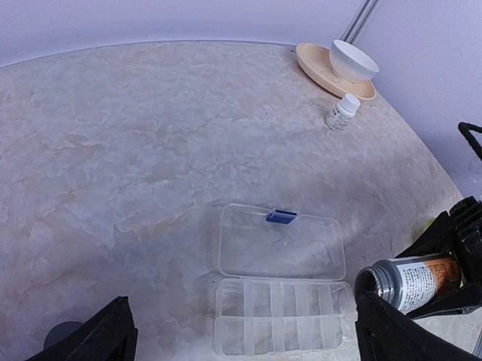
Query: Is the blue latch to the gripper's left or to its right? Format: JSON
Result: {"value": "right"}
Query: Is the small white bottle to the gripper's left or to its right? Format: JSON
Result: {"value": "right"}
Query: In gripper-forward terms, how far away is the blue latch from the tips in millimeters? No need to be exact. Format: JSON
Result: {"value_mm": 156}
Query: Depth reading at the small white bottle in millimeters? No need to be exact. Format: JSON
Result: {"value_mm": 376}
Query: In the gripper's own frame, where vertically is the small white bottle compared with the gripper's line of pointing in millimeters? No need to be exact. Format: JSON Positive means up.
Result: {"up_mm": 16}
